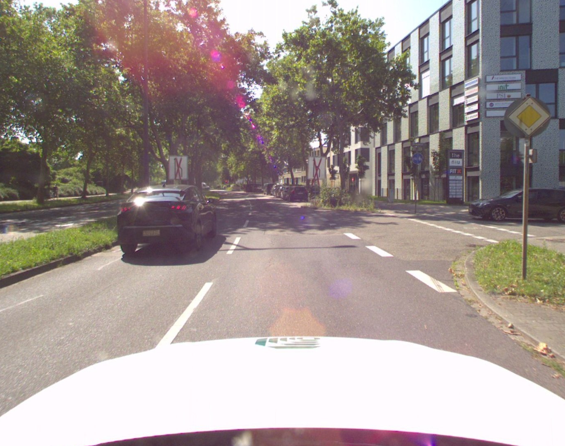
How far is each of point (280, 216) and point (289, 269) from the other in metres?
12.2

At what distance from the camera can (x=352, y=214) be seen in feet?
67.7

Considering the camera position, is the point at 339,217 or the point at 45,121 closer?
the point at 339,217

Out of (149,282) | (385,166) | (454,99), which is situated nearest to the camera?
(149,282)

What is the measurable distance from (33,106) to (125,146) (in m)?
28.3

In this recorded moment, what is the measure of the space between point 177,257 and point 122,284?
2.55 metres

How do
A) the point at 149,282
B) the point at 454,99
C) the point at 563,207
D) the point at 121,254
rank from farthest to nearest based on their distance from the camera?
1. the point at 454,99
2. the point at 563,207
3. the point at 121,254
4. the point at 149,282

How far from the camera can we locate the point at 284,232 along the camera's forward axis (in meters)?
13.8

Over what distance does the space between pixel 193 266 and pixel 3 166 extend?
167 feet

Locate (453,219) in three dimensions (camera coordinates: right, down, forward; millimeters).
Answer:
(7384, -181, 17317)

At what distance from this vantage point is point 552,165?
1172 inches

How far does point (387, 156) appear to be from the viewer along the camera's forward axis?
48.9 m

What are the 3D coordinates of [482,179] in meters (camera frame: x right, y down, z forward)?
(15.60, -3.39, 31.06)

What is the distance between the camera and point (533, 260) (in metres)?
7.74

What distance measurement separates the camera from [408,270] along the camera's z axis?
23.7ft

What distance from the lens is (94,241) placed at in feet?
34.3

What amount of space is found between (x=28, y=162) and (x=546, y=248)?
5465cm

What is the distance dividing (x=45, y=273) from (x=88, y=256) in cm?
205

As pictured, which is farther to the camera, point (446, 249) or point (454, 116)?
point (454, 116)

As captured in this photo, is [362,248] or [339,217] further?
[339,217]

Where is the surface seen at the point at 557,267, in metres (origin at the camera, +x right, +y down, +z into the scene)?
(4.54, 0.71, 6.70)

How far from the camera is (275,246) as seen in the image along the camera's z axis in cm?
1036

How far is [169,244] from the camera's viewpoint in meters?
8.66
